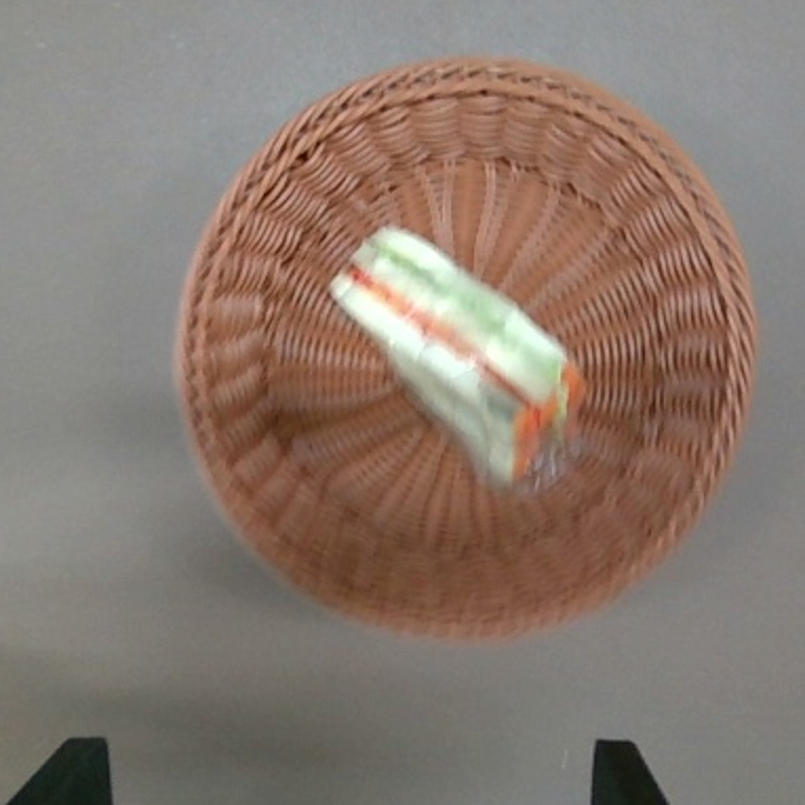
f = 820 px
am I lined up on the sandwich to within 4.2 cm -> no
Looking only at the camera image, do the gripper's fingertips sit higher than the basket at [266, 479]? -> no
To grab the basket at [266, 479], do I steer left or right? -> left
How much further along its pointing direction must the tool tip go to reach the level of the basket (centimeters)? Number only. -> 29.6
